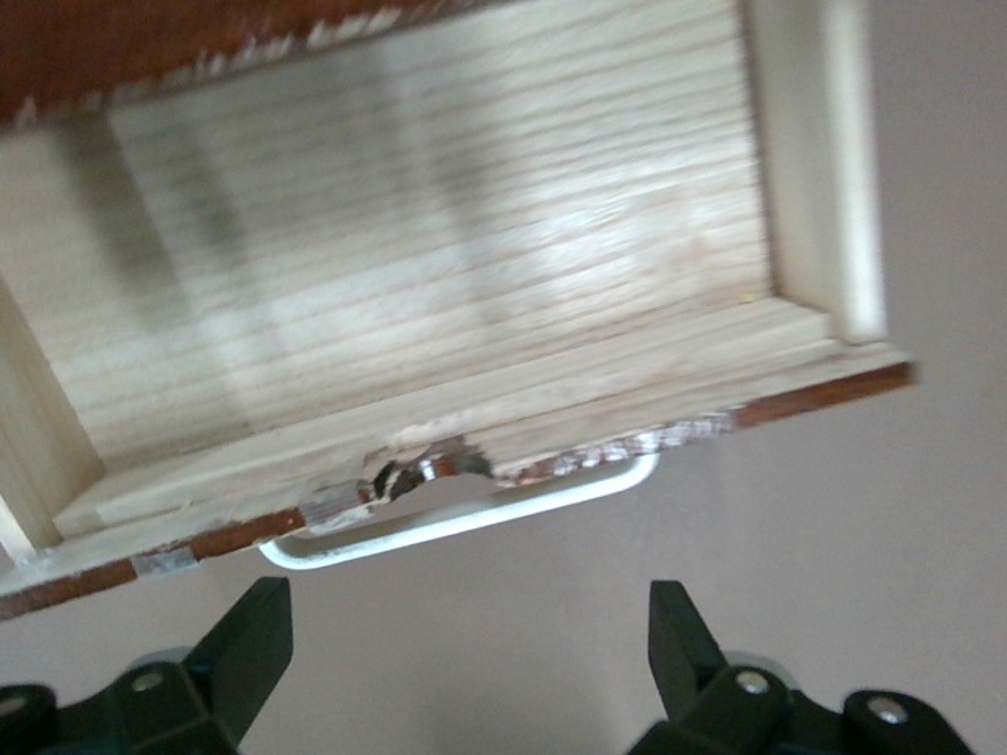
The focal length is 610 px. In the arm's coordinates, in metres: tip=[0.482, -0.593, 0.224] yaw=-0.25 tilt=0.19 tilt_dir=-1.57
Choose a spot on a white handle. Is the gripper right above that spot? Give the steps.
White handle: at (472, 511)
Where the gripper would land: (473, 464)
Offset right in the image ~ -0.001 m
Offset up in the image ~ -0.012 m
Image right, in the arm's axes = (cos(yaw), sin(yaw)) = (cos(-0.25), sin(-0.25)) = (0.969, -0.247)
Image up, in the arm's axes = (-sin(yaw), cos(yaw)) = (0.247, 0.969)
Move = offset right * image right + offset up * image up = -0.001 * (0.969, -0.247) + (-0.012) * (0.247, 0.969) = (-0.004, -0.011) m
Target = tip + move = (0.482, -0.593) + (-0.004, -0.011) = (0.478, -0.604) m
Length of the move = sqrt((-0.004)**2 + (-0.011)**2) = 0.012 m
Lined up (within 0.02 m)? 0.012 < 0.02, so yes
